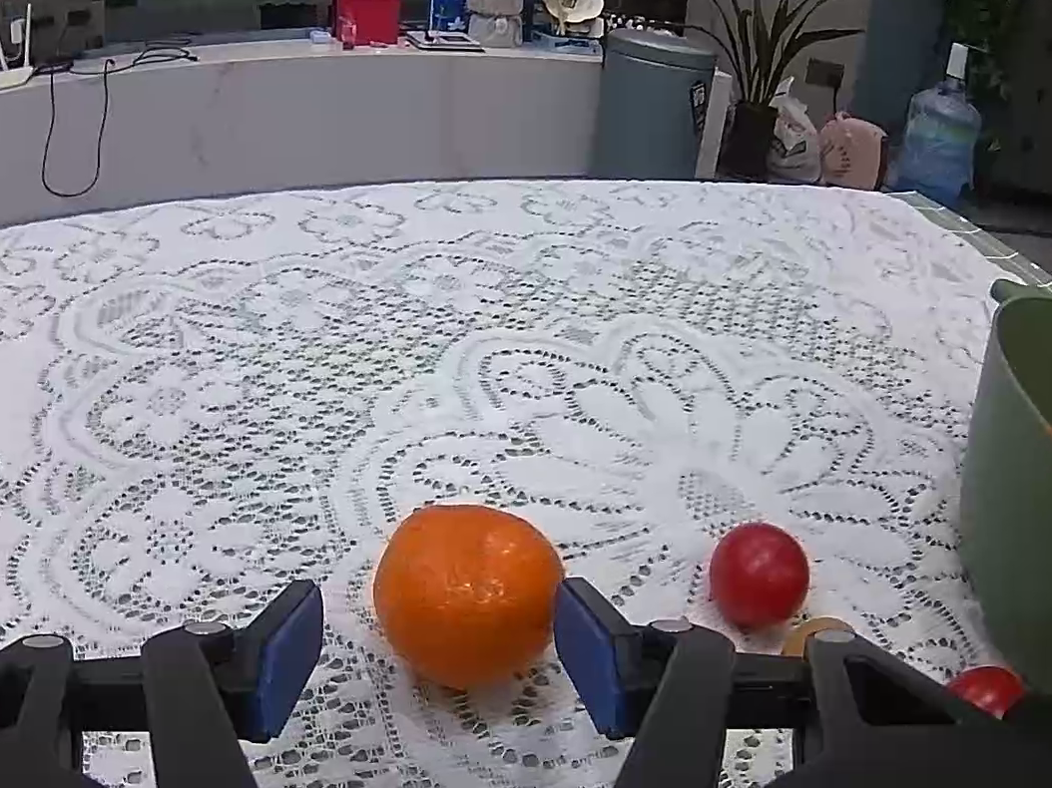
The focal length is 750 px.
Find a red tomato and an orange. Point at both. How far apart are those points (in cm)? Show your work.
Red tomato: at (758, 565), depth ≈ 19.1 cm
Orange: at (463, 588), depth ≈ 16.5 cm
Offset in the image plane ≈ 8.4 cm
Depth offset = 19.1 - 16.5 = 2.6 cm
Straight-line distance = √(offset in the image plane² + depth offset²) = √(8.4² + 2.6²) = 8.8 cm
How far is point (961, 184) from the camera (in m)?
1.96
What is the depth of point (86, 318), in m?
0.32
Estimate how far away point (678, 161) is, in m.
1.55
